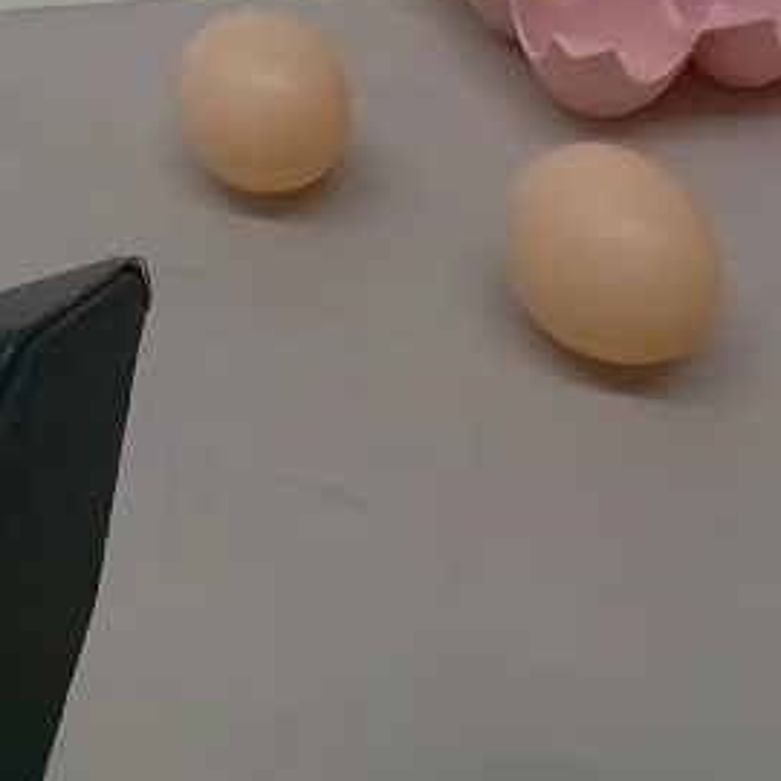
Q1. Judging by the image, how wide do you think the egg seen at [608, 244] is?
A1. 1.6 in.

